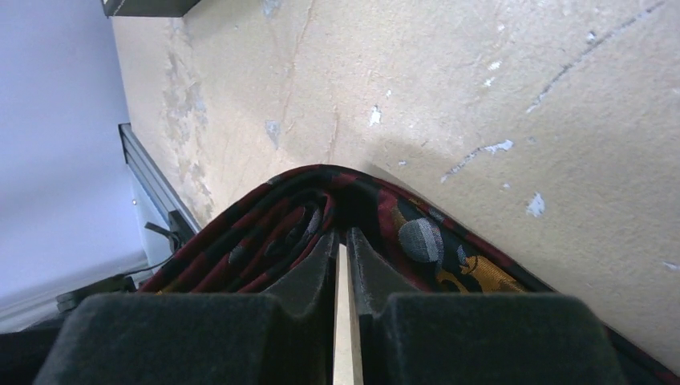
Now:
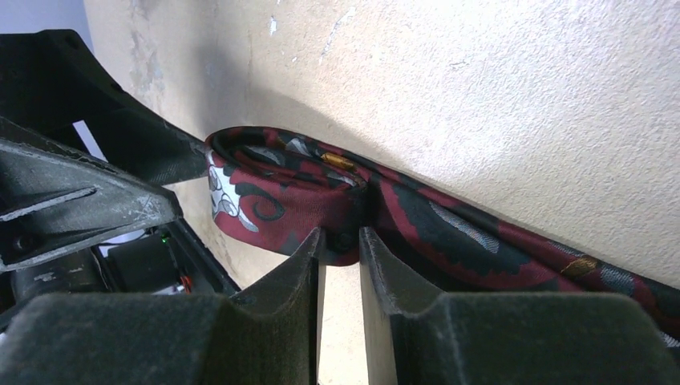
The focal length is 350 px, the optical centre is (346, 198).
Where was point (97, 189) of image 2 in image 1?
hidden
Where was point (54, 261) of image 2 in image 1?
hidden
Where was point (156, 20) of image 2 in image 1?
[204, 52]
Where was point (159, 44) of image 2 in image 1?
[206, 78]
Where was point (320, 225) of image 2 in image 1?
moved
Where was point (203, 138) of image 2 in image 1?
[254, 190]
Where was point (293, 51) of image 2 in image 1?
[402, 154]
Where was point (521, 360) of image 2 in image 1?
on the gripper
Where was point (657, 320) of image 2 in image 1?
on the gripper
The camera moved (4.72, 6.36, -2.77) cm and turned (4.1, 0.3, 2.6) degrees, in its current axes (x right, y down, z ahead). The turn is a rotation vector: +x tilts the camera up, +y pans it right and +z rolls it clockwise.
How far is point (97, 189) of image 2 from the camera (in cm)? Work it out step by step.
Same point in image 1: hidden, so can't triangulate
Depth by eye ≈ 15.1 cm
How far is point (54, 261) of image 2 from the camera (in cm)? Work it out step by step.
Same point in image 1: hidden, so can't triangulate
Depth by eye ≈ 30.3 cm
